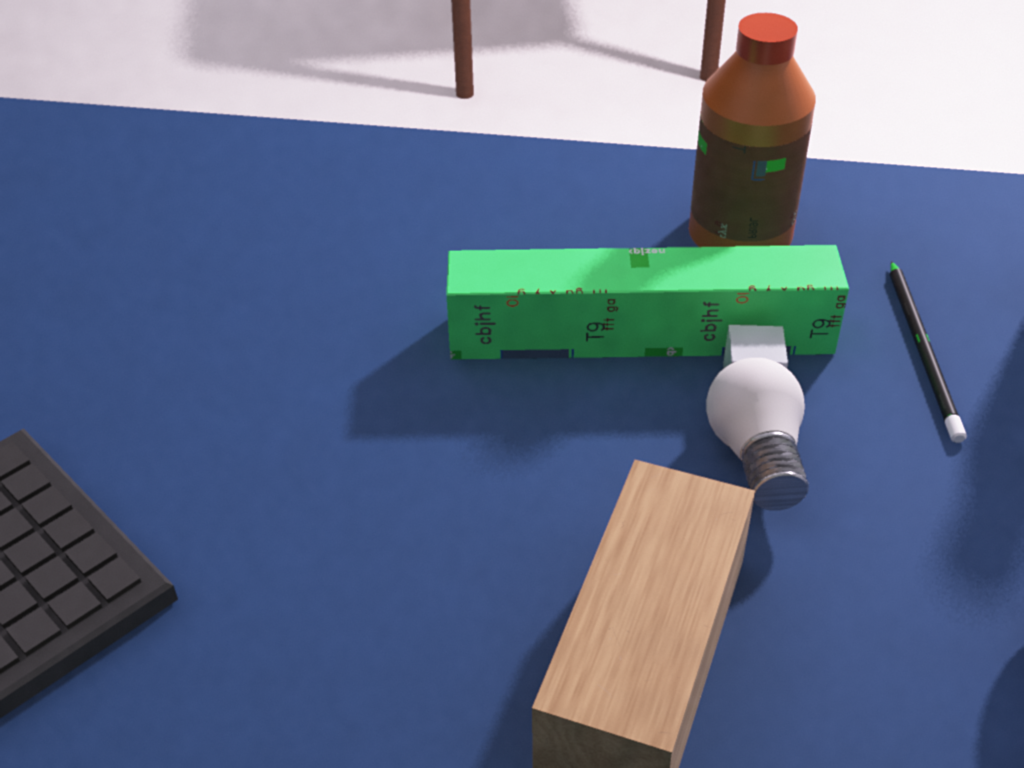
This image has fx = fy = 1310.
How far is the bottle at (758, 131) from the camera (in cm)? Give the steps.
Actual size ≈ 5.7 cm
Opposite edges: (699, 125), (809, 137)
Apparent size = √((809 − 699)² + (137 − 125)²) = 111 px
Depth = focal length × actual size / apparent size = 1310 × 5.7 / 111 = 67.3 cm
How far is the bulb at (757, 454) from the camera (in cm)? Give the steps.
Actual size ≈ 7.1 cm
Opposite edges: (752, 358), (761, 507)
Apparent size = √((761 − 752)² + (507 − 358)²) = 149 px
Depth = focal length × actual size / apparent size = 1310 × 7.1 / 149 = 62.4 cm
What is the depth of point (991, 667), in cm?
53.6
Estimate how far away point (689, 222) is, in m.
0.75
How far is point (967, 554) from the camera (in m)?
0.58
